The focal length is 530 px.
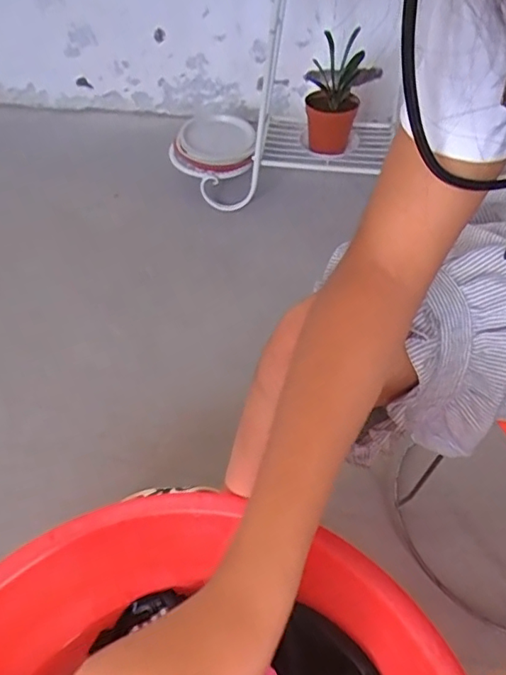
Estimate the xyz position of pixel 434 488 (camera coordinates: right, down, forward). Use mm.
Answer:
(272, 227, 797)

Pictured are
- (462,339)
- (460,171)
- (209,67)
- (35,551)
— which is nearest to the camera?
(460,171)

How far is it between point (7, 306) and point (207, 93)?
752 mm

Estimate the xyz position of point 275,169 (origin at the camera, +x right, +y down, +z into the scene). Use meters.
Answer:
(0.049, -0.366, 1.161)

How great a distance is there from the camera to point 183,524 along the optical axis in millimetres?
606

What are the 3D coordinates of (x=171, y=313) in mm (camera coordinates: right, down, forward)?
(-162, -47, 1062)

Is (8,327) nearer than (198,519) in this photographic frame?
No

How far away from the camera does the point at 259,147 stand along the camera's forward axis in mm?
1130

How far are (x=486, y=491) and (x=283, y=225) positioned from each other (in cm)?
64.8

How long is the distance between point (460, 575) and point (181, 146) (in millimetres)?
964

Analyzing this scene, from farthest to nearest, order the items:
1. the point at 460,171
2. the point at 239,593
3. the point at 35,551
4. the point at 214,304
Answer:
the point at 214,304 > the point at 35,551 > the point at 460,171 > the point at 239,593

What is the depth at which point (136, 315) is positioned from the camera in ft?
4.17

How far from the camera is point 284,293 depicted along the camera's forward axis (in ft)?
3.59

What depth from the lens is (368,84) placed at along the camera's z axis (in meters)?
1.37

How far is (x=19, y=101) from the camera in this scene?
1.58 metres

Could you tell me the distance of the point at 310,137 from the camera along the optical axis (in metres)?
1.17

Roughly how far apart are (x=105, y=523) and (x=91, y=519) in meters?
0.02

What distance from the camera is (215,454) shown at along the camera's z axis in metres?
0.82

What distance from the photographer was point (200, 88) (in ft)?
4.50

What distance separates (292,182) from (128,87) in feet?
1.81

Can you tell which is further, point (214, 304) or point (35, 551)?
point (214, 304)

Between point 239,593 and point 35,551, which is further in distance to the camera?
point 35,551

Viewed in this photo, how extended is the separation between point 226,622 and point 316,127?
3.618 feet
